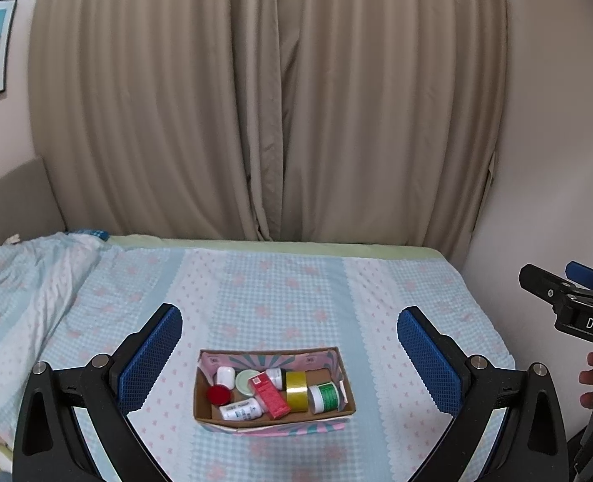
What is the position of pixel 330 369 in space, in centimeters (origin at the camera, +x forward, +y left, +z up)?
(56.4, -8.4, -31.2)

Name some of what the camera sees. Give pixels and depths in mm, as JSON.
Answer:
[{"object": "bed", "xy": [291, 288], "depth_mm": 845}, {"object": "red box", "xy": [271, 396], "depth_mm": 458}]

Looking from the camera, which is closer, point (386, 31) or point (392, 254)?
point (386, 31)

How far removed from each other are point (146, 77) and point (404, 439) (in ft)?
4.429

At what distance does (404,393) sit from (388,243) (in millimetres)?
667

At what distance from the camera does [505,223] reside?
0.790m

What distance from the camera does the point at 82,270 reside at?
720 millimetres

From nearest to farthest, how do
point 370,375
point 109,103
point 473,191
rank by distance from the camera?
point 370,375
point 109,103
point 473,191

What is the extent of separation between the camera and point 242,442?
0.417m

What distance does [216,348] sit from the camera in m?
0.622

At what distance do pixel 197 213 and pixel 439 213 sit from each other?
1048mm

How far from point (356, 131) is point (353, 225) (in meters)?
0.381

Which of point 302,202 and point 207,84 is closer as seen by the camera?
point 207,84

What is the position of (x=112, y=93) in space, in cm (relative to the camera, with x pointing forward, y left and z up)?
(69.1, 72.4, 58.6)

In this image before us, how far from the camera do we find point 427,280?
913 millimetres

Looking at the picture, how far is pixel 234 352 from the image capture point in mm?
526

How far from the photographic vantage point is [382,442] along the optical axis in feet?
1.395

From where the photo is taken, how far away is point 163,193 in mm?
934
